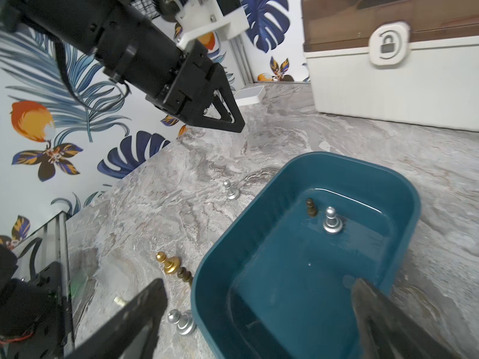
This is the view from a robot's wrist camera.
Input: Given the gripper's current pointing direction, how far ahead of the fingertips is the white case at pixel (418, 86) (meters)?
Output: 0.277
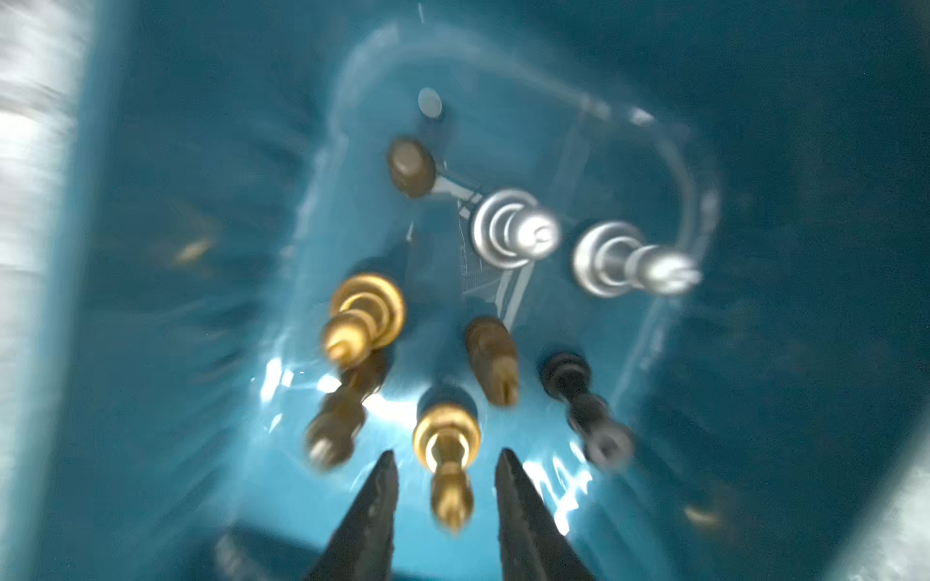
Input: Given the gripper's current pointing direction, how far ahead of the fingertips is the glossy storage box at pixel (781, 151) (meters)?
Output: 0.037
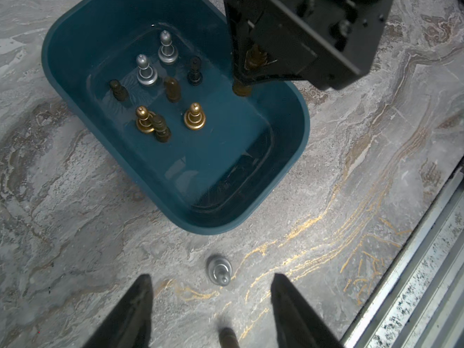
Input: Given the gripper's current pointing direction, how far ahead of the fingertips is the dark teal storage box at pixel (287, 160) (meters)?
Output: 0.122
